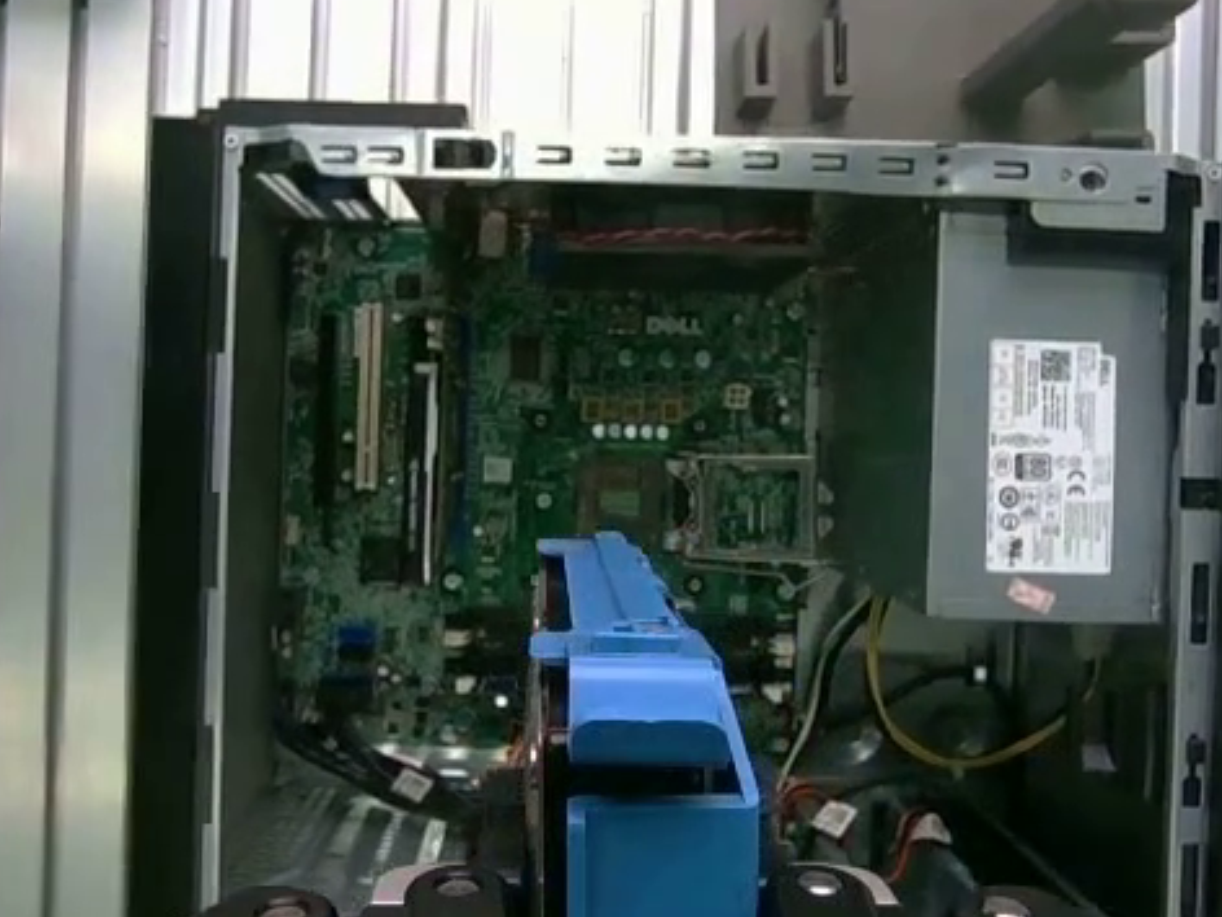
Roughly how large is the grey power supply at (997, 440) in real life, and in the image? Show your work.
Physical span ≈ 13.4 cm
Endpoints: (991, 616), (1005, 215)
Span in pixels = √((1005 − 991)² + (616 − 215)²) = 401 px
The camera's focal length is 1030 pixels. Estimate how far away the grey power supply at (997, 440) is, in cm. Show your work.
Distance = focal length × physical span ÷ span in pixels = 1030 × 13.4 ÷ 401 = 34.4 cm
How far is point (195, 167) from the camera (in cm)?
32.8
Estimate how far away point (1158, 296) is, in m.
0.341
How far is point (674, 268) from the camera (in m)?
0.374
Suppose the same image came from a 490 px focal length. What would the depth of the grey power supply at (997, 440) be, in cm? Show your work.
Distance = focal length × physical span ÷ span in pixels = 490 × 13.4 ÷ 401 = 16.4 cm
